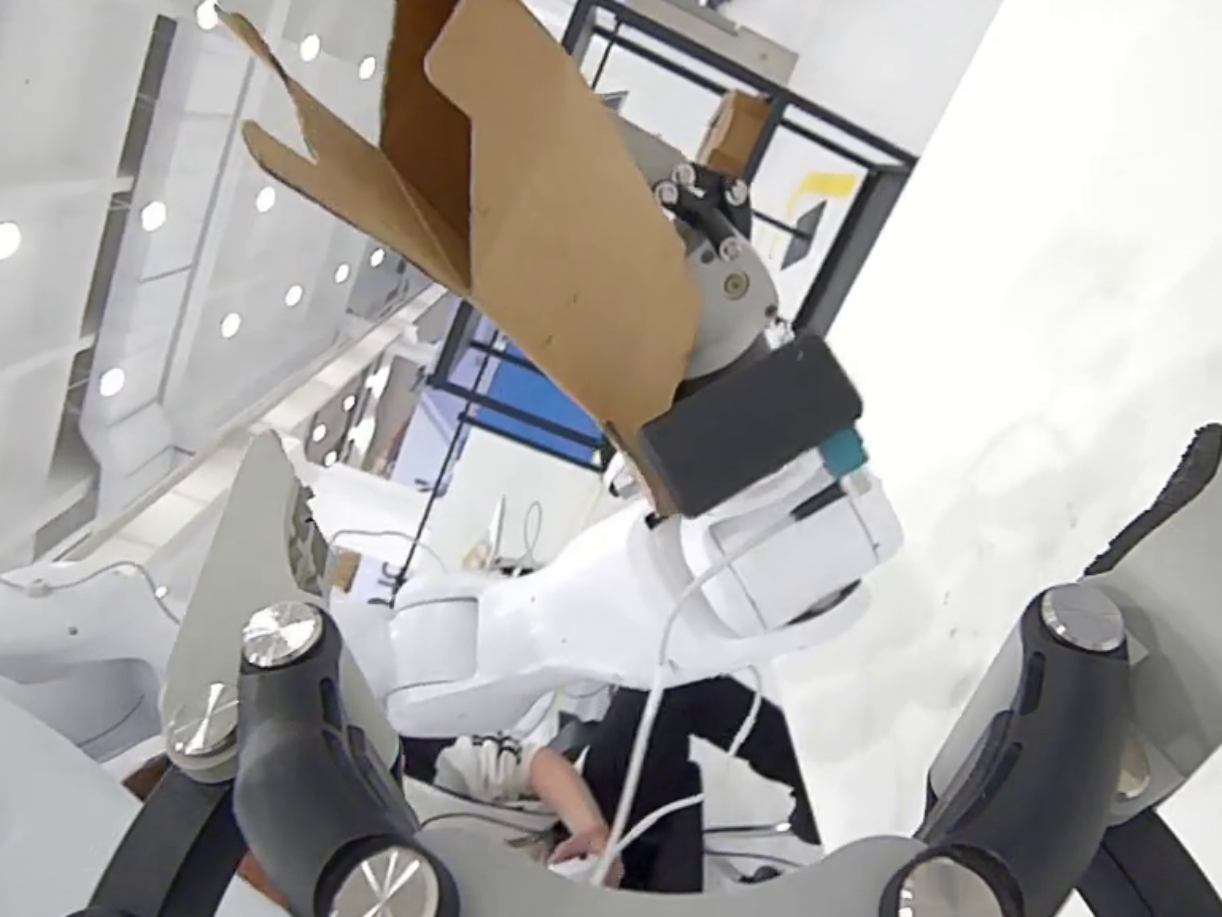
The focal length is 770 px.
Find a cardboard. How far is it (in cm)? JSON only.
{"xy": [501, 181], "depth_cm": 23.5}
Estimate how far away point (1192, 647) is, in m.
0.08
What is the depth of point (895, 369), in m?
0.61
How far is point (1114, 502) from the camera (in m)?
0.34
